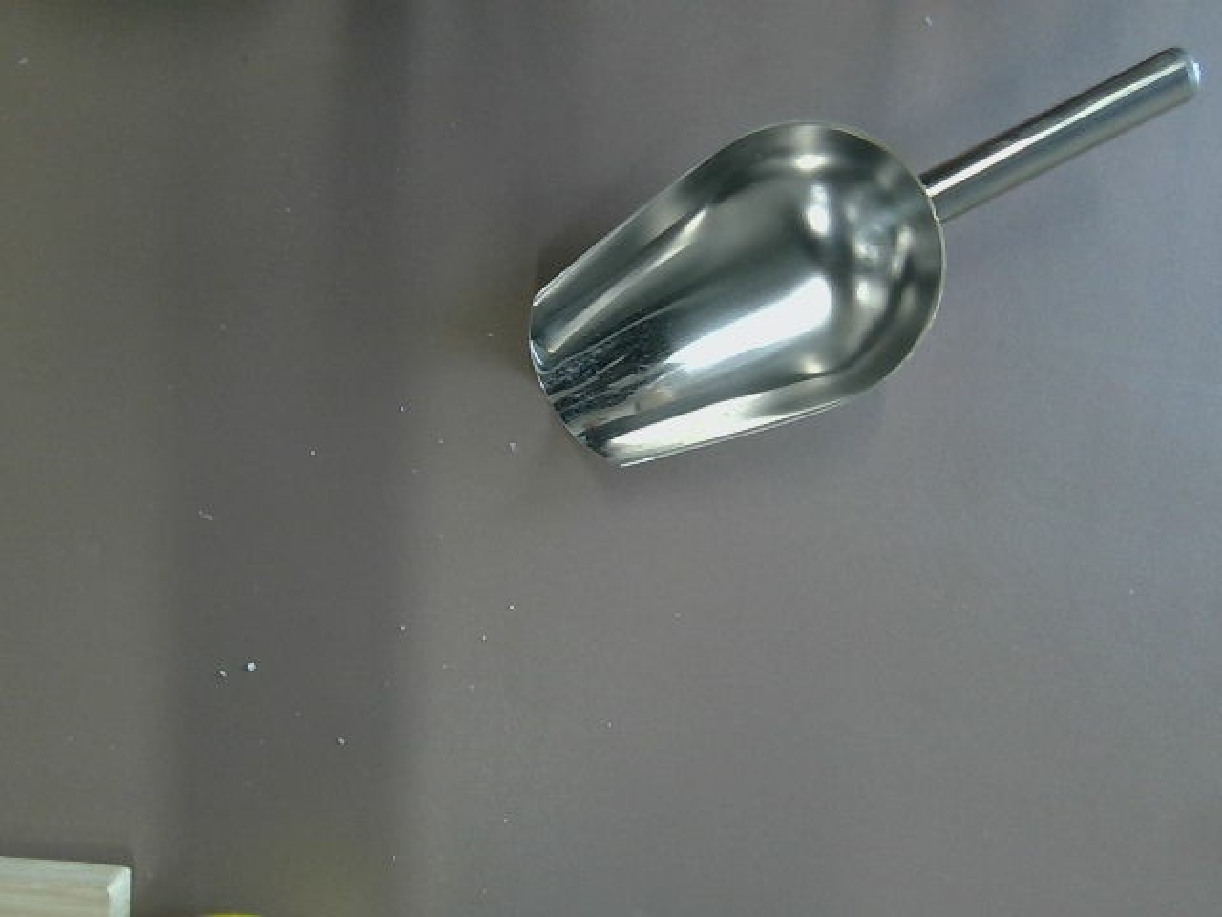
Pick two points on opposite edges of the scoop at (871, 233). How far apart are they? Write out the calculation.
Physical size ≈ 8.2 cm
Edges: (792, 122), (932, 318)
Apparent size = √((932 − 792)² + (318 − 122)²) = 241 px
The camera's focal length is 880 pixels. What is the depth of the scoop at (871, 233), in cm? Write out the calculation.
Depth = focal length × physical size / apparent size = 880 × 8.2 / 241 = 29.9 cm
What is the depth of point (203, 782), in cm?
34.2
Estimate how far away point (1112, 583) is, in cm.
35.9
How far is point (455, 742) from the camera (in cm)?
34.7
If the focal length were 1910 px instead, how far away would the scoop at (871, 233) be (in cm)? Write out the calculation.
Depth = focal length × physical size / apparent size = 1910 × 8.2 / 241 = 65.0 cm
